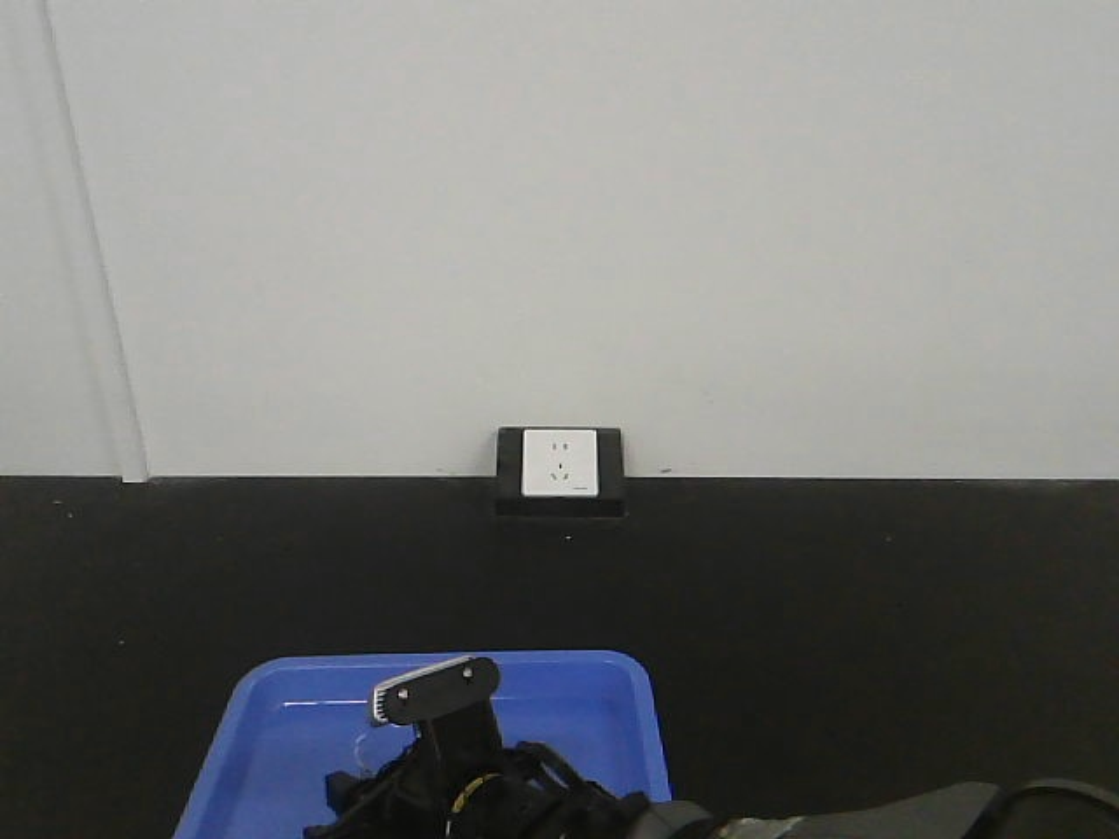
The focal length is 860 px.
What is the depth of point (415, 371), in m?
0.997
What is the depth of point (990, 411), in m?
1.018
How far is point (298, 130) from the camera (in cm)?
88.5
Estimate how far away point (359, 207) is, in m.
0.914
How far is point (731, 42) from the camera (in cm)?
85.2
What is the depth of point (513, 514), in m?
0.965
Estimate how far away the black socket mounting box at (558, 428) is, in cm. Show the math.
True size: about 15.0 cm
Endpoints: (495, 429), (621, 427)
Apparent size = sqrt((621 - 495)^2 + (429 - 427)^2) = 126 px
Distance = focal length * true size / apparent size = 860 * 15.0 / 126 = 102.4 cm
